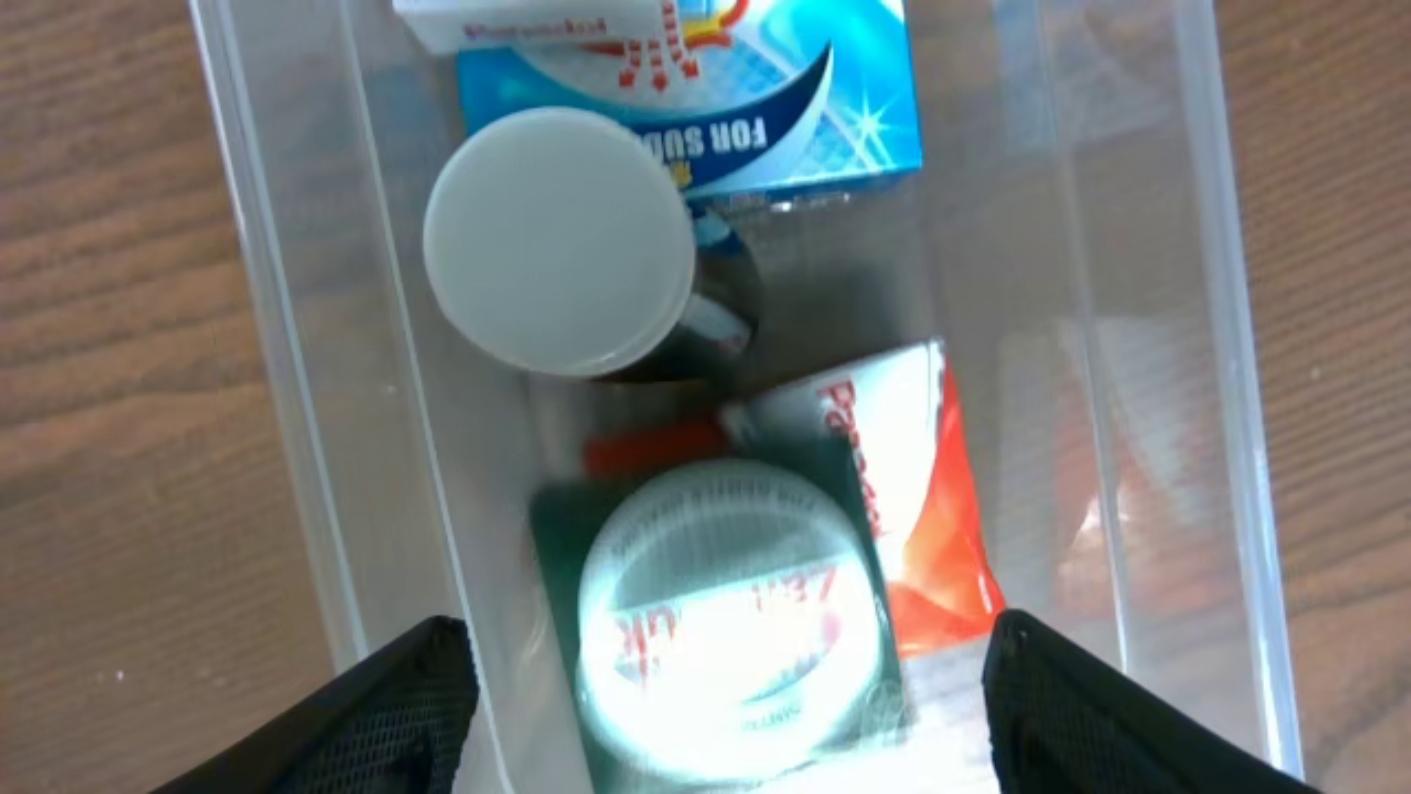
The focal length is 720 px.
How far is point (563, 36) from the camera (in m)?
0.157
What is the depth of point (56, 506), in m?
0.195
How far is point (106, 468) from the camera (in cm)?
19.5
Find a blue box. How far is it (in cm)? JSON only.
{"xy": [766, 95], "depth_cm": 15.9}
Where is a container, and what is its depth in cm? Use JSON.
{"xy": [1046, 252], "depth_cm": 19.5}
